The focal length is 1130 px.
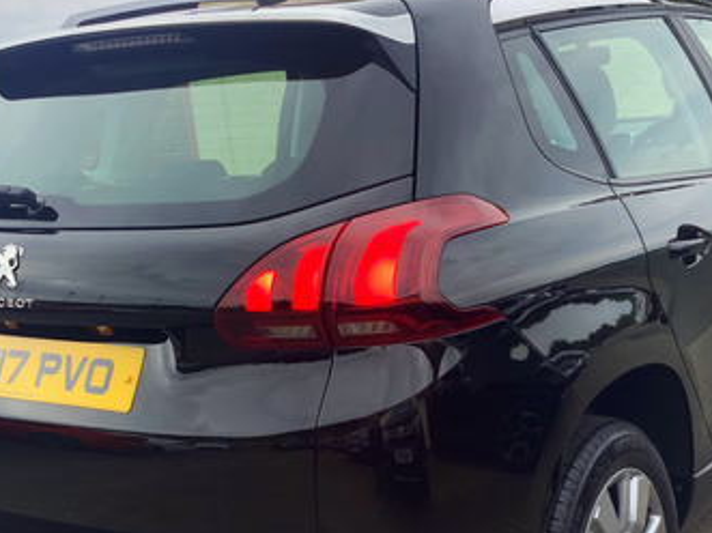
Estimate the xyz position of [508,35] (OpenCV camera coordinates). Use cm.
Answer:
(33, -50, 249)

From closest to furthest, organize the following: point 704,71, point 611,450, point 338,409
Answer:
point 338,409, point 611,450, point 704,71

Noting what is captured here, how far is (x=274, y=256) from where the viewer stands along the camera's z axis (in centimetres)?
200

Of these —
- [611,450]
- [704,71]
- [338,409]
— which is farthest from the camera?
[704,71]

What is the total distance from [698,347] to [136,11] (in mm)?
1584

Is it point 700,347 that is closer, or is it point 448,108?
point 448,108

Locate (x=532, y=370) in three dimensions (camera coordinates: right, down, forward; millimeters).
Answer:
(329, 194, 2085)

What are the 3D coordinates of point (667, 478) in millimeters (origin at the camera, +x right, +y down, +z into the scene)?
(736, 500, 2611)

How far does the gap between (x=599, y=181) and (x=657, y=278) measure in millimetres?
260

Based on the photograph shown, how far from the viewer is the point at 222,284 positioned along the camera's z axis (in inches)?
78.9

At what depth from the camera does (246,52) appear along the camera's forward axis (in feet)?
7.56

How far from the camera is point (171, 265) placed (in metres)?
2.07

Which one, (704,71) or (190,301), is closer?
(190,301)

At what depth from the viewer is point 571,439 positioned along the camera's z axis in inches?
88.2

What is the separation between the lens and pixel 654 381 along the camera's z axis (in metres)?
2.63

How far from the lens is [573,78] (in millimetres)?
2653

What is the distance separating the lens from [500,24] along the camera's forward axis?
248 cm

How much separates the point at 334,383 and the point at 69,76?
3.56ft

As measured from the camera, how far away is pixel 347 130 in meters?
2.12

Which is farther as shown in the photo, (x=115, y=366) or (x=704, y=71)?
(x=704, y=71)

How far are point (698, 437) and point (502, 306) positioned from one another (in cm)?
97

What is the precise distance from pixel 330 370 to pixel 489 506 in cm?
38

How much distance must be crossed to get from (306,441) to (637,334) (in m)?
0.87
